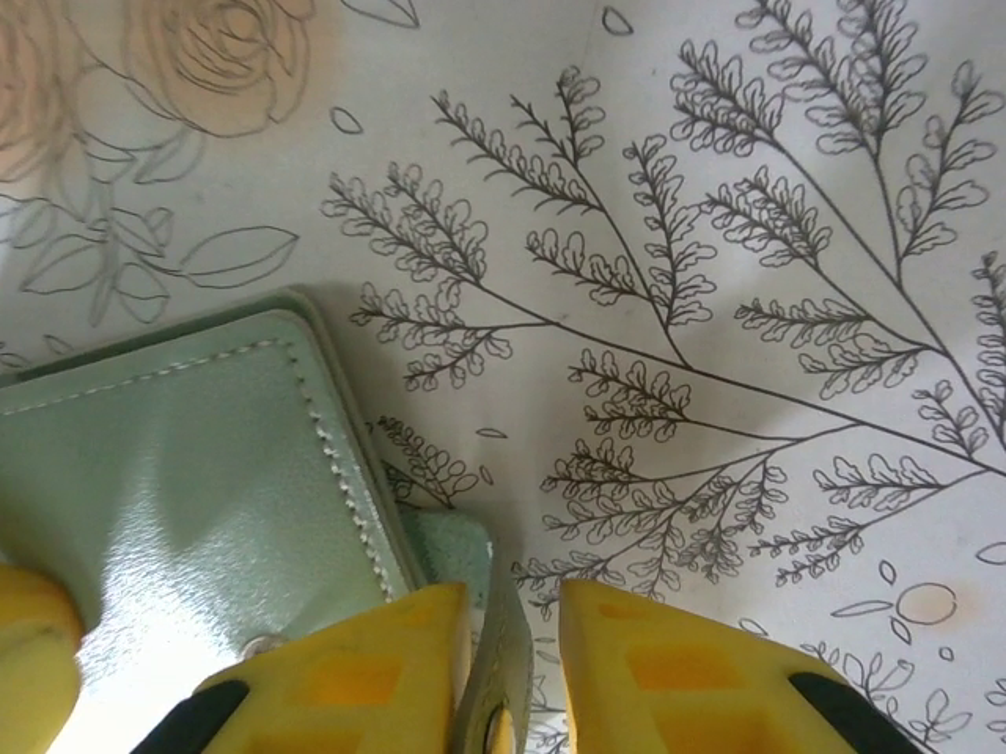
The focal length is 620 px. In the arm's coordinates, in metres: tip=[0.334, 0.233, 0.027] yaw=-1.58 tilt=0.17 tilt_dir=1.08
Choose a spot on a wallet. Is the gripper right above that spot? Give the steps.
Wallet: at (190, 472)
Where the gripper would land: (527, 549)
Offset right in the image: about -0.054 m
Offset up in the image: about 0.018 m
Image right, in the arm's axes = (cos(yaw), sin(yaw)) = (cos(-1.58), sin(-1.58)) = (-0.009, -1.000)
Image up, in the arm's axes = (-sin(yaw), cos(yaw)) = (1.000, -0.009)
Move = offset right * image right + offset up * image up = -0.054 * (-0.009, -1.000) + 0.018 * (1.000, -0.009) = (0.018, 0.054) m
Target = tip + move = (0.334, 0.233) + (0.018, 0.054) = (0.352, 0.287) m
Length of the move = sqrt(0.018^2 + 0.054^2) = 0.057 m
Lined up (within 0.02 m)? 0.057 >= 0.02, so no
